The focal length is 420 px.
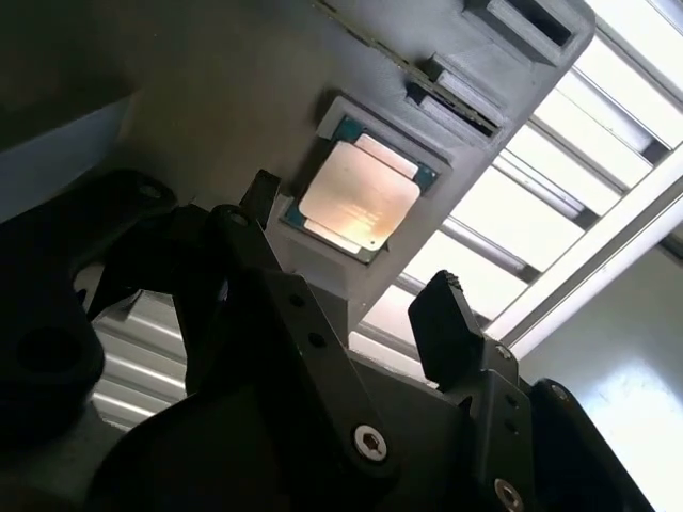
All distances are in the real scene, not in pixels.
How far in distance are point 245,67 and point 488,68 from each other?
95mm

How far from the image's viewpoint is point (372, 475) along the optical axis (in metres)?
0.06

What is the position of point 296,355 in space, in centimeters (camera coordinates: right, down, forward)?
(-0.8, 1.7, 7.2)

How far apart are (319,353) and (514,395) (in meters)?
0.05

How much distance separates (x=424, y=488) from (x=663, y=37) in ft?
0.65

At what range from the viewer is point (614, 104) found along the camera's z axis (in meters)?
0.18

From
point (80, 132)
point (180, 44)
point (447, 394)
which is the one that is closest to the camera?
point (447, 394)

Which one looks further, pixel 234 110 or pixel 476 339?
pixel 234 110

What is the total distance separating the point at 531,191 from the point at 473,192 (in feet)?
0.09

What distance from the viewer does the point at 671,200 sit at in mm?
204

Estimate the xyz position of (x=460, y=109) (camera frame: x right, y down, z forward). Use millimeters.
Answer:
(43, -53, 151)

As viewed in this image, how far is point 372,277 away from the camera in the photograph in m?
0.22

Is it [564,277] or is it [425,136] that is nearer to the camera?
[425,136]

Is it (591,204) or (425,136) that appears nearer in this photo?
(425,136)

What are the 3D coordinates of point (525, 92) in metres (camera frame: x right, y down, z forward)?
(0.075, -0.066, 0.170)

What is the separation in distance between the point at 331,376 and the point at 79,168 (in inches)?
5.29

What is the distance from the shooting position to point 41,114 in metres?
0.12

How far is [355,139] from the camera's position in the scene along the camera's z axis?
0.554 feet

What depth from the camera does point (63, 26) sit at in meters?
0.16

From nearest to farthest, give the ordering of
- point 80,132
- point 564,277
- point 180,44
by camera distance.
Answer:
point 80,132
point 180,44
point 564,277

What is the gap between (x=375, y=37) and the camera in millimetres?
160

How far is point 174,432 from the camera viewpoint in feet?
0.20
